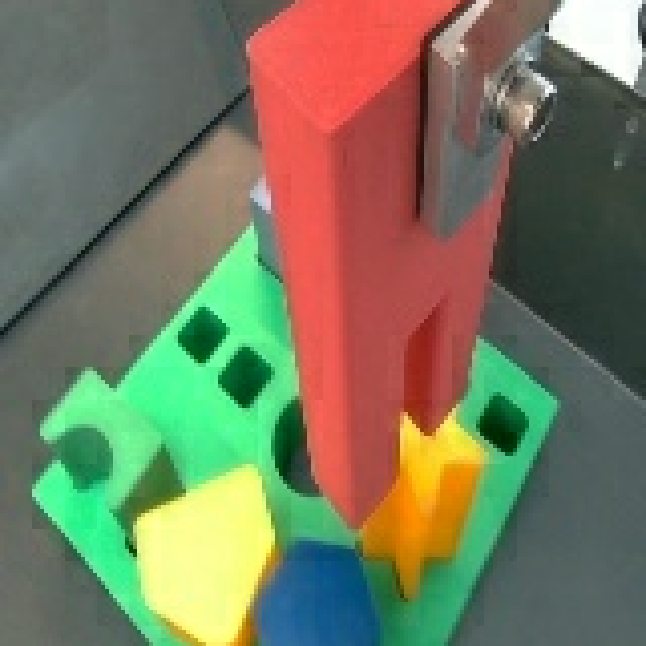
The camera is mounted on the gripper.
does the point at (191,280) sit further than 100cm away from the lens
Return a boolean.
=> false
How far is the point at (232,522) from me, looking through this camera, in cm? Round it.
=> 32
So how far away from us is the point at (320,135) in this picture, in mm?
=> 112
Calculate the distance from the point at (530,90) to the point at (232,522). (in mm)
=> 246
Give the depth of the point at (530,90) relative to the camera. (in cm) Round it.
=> 11
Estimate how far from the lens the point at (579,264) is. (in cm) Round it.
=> 44
